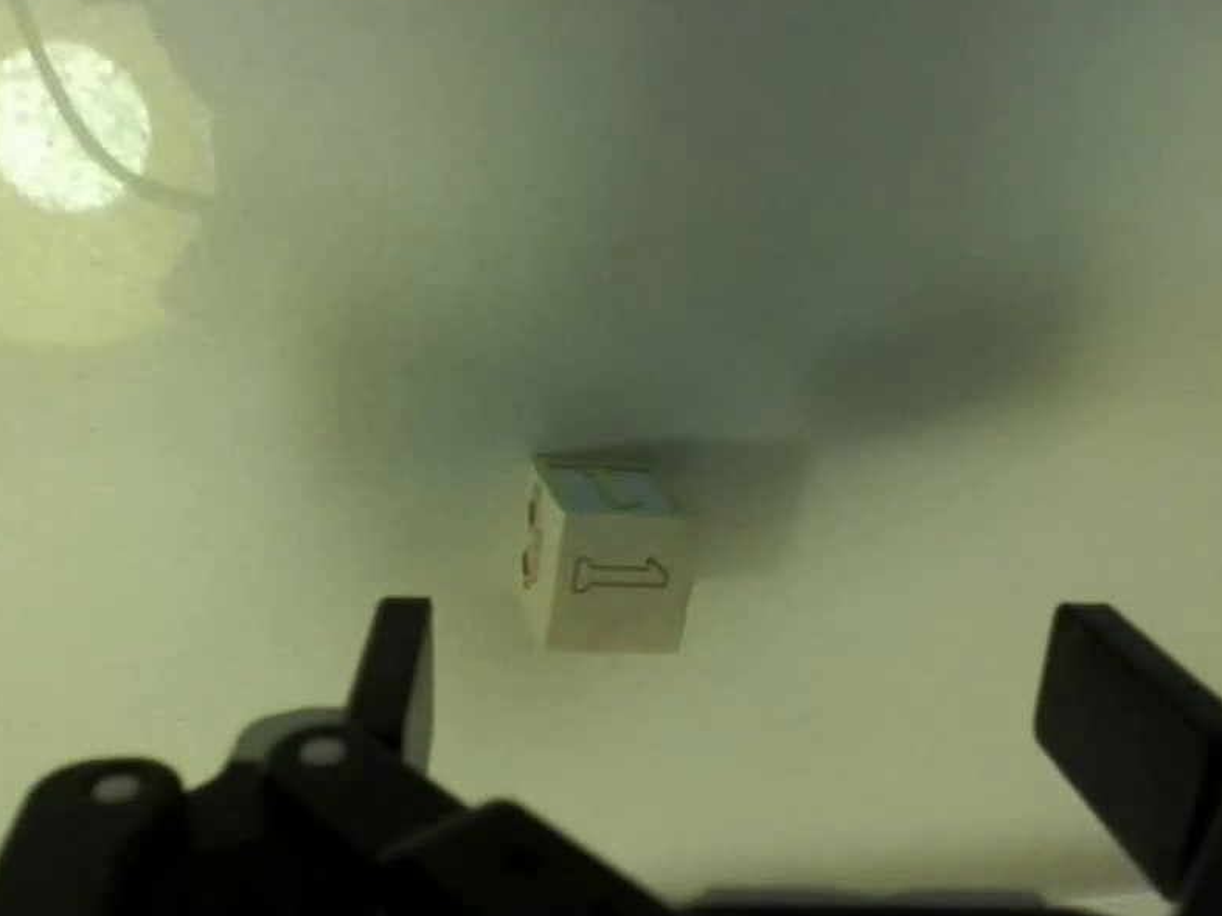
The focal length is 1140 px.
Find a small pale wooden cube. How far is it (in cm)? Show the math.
Location: (606, 561)
Edge pixels: (601, 651), (613, 463)
Span in pixels = √((613 − 601)² + (651 − 463)²) = 188 px
Physical span ≈ 3.9 cm
Distance from the camera = focal length × physical span / span in pixels = 1140 × 3.9 / 188 = 23.6 cm
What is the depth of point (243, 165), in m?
0.203
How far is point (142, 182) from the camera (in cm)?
20.2
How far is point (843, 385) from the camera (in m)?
0.243
